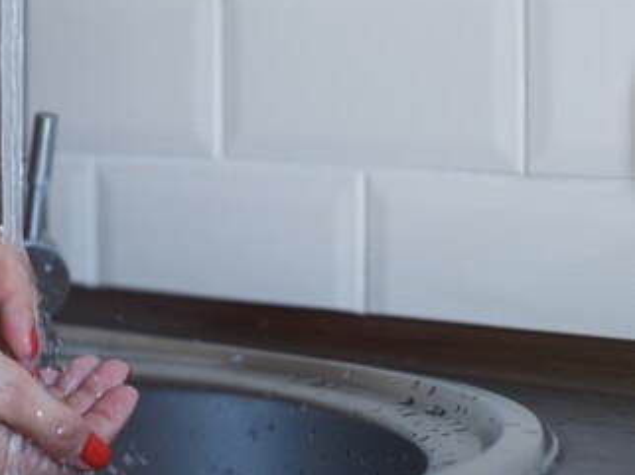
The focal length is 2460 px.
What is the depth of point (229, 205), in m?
1.71
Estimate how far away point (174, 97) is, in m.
1.74
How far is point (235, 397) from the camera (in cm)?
151.7
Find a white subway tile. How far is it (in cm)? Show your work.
Position in the image: (377, 67)
Edge pixels: (227, 67), (519, 67)
Apparent size = 519 − 227 = 292 px
True size ≈ 19.3 cm
Depth = focal length × true size ÷ apparent size = 2460 × 19.3 ÷ 292 = 162.6 cm
